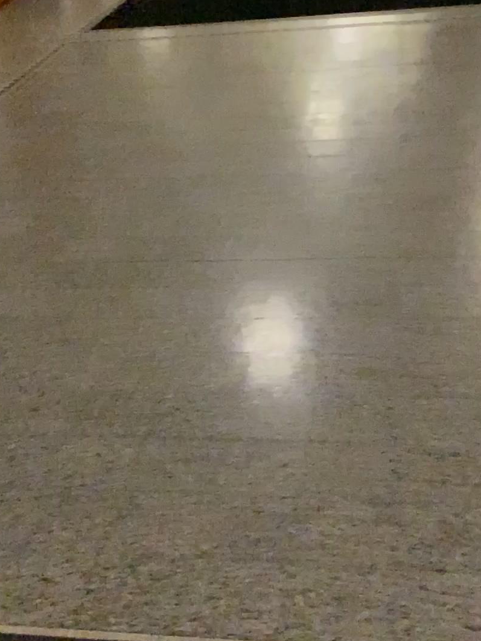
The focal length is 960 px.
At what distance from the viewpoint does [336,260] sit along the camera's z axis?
3122mm

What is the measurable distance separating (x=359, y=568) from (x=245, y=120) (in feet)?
9.77

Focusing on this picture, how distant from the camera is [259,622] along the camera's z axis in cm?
180

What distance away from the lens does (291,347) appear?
8.76 feet

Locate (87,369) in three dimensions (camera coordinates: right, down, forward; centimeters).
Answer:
(-42, 14, 266)

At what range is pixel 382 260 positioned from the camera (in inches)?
122

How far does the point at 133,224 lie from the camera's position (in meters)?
3.53

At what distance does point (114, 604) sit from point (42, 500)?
1.27 feet

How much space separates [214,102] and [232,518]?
314 cm

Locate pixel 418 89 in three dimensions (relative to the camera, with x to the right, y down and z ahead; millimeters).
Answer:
(877, -1142, 4698)

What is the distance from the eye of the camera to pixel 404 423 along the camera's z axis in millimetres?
2317

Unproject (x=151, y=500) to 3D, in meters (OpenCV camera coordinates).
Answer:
(-0.20, 0.40, 2.15)

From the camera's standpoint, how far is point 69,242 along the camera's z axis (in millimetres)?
3429

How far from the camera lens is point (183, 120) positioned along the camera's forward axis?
4591 millimetres

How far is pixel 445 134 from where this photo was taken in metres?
4.10
